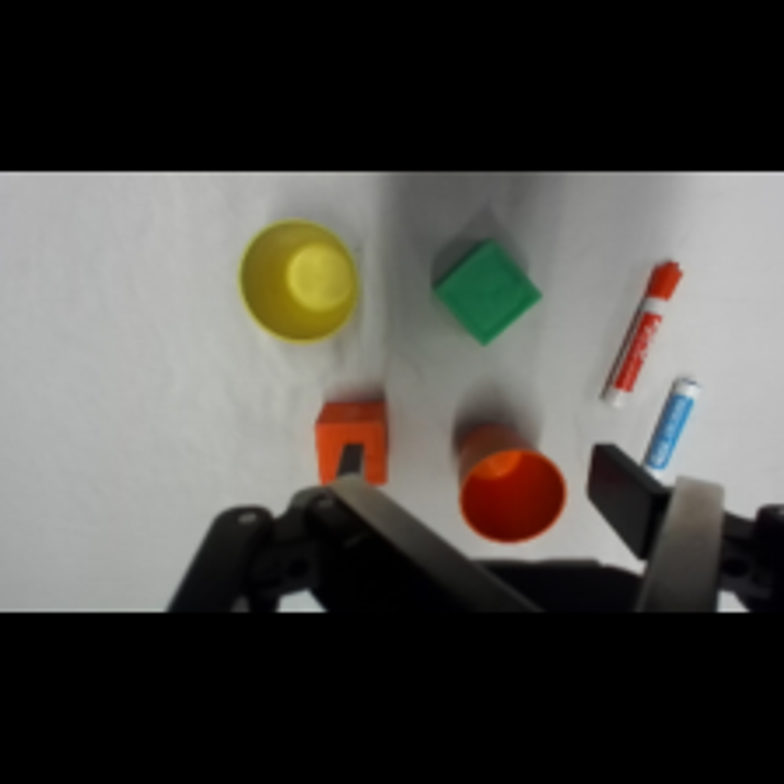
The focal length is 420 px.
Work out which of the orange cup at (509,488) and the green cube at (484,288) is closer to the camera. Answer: The nearer one is the green cube.
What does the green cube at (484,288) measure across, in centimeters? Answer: Something like 5.4 cm.
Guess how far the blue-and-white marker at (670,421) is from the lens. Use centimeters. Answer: 37.2 cm or so.
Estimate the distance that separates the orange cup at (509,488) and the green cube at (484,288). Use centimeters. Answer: Somewhere around 18.4 cm.
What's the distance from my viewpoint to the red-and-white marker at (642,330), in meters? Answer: Close to 0.350 m.
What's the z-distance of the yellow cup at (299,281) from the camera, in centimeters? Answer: Roughly 35.3 cm.
